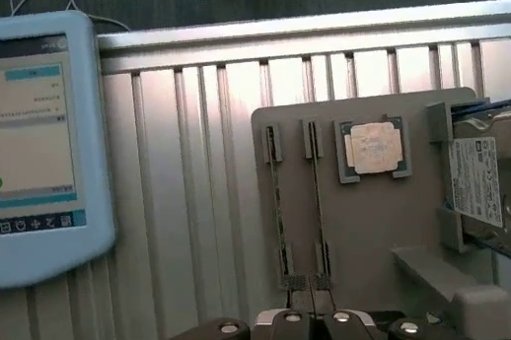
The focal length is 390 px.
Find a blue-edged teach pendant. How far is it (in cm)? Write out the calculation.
Pixel: (20, 143)
Edge pixels: (43, 13), (43, 280)
Size in pixels = 280 - 13 = 267 px
Physical size ~ 22.4 cm
Depth = focal length * physical size / size in pixels = 390 * 22.4 / 267 = 32.7 cm
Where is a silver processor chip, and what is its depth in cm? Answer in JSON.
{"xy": [374, 150], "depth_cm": 34.1}
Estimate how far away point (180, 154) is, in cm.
36.0
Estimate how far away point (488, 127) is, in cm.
26.4
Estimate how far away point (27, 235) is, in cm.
32.3
